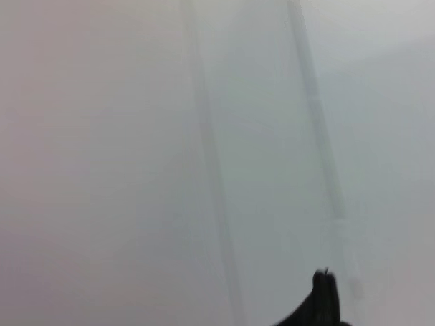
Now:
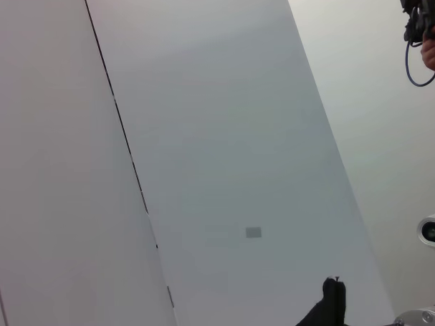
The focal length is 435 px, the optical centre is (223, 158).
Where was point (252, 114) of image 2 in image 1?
out of view
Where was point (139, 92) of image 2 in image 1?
[334, 95]
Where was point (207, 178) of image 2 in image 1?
[401, 179]
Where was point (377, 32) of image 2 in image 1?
out of view
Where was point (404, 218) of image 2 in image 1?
out of view
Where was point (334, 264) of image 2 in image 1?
out of view
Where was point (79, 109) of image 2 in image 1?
[282, 113]
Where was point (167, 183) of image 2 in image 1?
[358, 181]
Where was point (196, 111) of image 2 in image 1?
[391, 113]
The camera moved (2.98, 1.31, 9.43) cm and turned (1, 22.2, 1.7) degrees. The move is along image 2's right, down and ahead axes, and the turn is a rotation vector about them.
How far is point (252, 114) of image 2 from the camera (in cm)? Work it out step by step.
In image 1: out of view, so can't triangulate
Depth by eye ≈ 87.0 cm
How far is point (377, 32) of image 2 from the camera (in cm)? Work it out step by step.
In image 1: out of view, so can't triangulate
Depth by eye ≈ 126.4 cm
